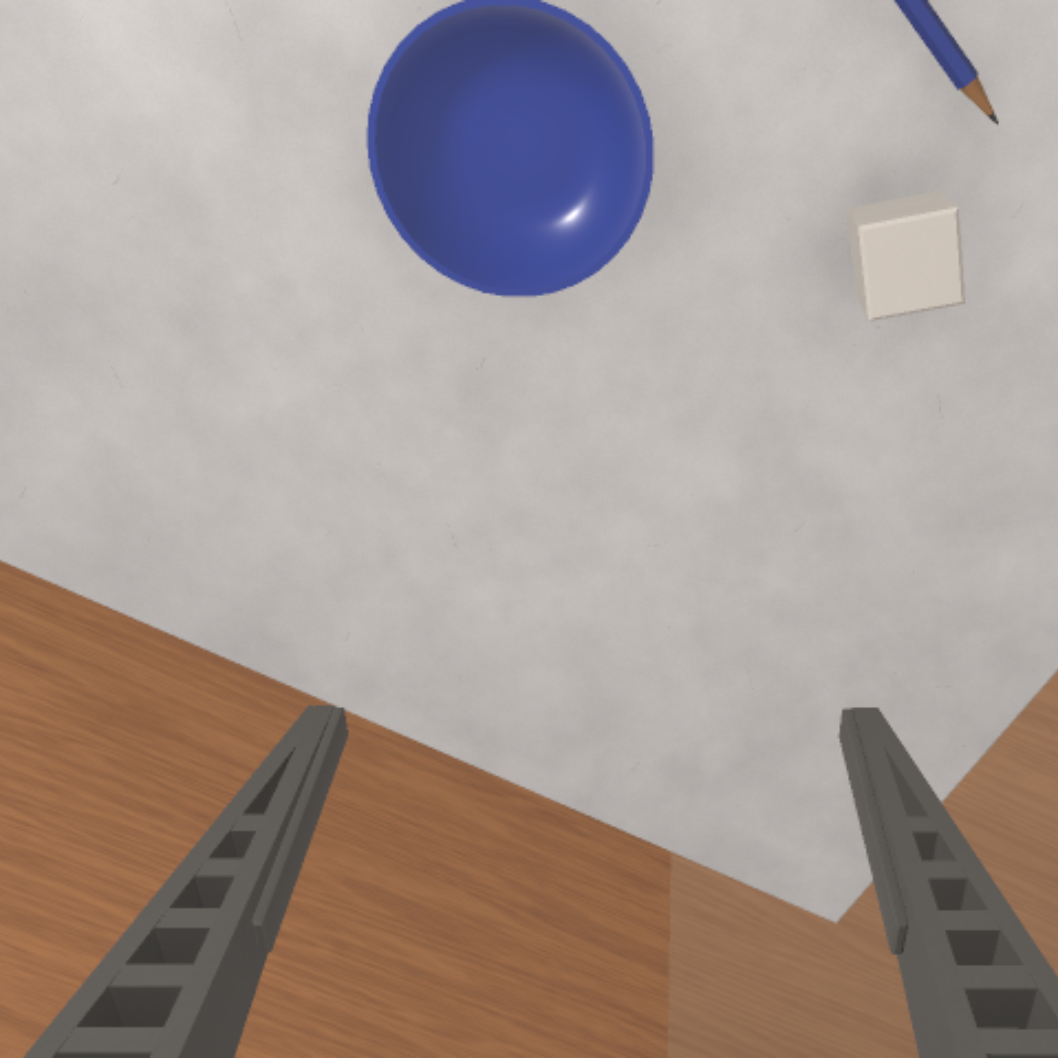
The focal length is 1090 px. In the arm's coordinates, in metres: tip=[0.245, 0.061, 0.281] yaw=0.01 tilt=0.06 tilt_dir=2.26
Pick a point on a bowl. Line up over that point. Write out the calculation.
Bowl: pixel (510, 146)
Spot straight below the gripper: (650, 261)
Gap right in the picture ≈ -0.055 m
Gap up in the picture ≈ 0.046 m
Picture right, in the arm's axes = (cos(yaw), sin(yaw)) = (cos(0.01), sin(0.01)) = (1.000, 0.010)
Picture up, in the arm's axes = (-sin(yaw), cos(yaw)) = (-0.010, 1.000)
Move = gap right × picture right + gap up × picture up = -0.055 × (1.000, 0.010) + 0.046 × (-0.010, 1.000) = (-0.055, 0.045) m
Goal = tip + move = (0.245, 0.061) + (-0.055, 0.045) = (0.190, 0.106) m
Distance to move = √((-0.055)² + 0.045²) = 0.071 m
Lined up to begin with (within 0.02 m)? 0.071 ≥ 0.02, so no
